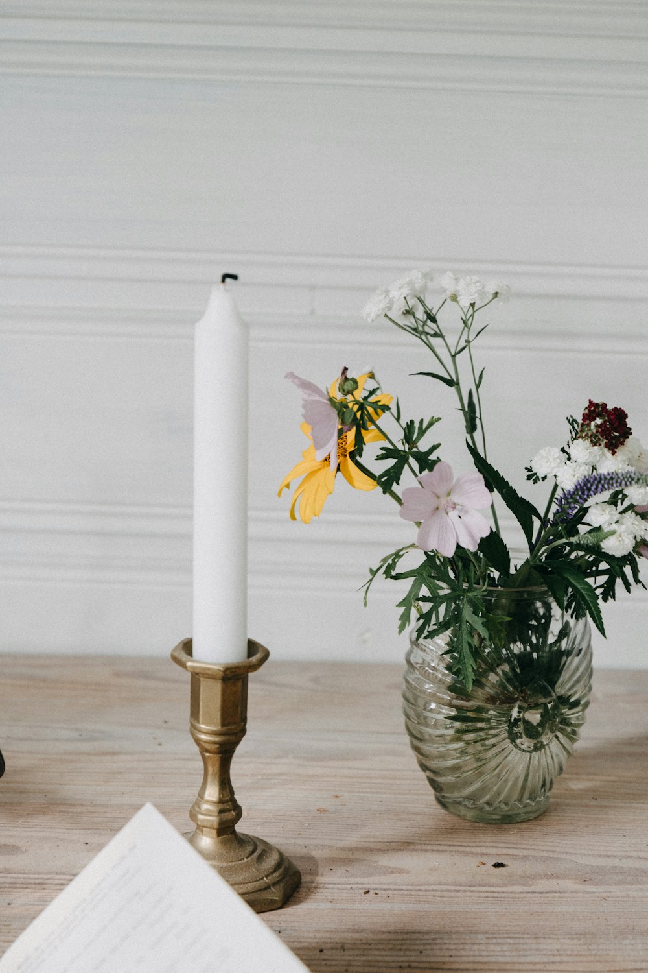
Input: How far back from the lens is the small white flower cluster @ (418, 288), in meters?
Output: approximately 0.597 meters
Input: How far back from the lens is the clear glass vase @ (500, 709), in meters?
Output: approximately 0.578 meters
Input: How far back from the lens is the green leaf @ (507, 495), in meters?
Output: approximately 0.580 meters
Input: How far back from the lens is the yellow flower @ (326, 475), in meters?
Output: approximately 0.565 meters
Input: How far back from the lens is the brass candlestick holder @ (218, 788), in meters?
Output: approximately 0.528 meters
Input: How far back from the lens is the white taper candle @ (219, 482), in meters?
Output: approximately 0.499 meters
